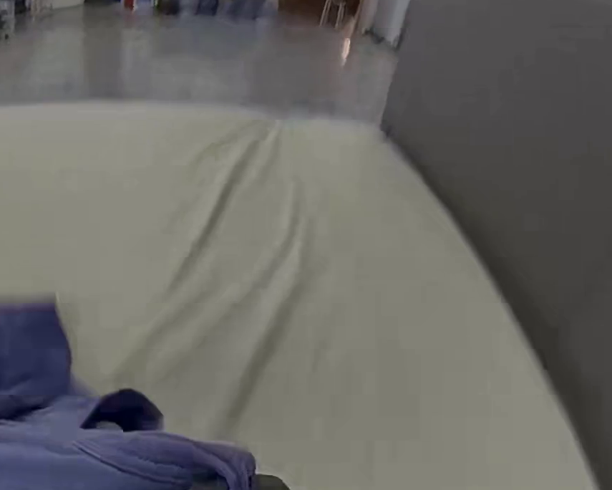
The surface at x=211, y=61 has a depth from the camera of 3156 mm.
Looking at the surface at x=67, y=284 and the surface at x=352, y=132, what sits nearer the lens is the surface at x=67, y=284.
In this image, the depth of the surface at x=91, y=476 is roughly 144 mm.
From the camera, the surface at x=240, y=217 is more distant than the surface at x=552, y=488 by 238 mm.
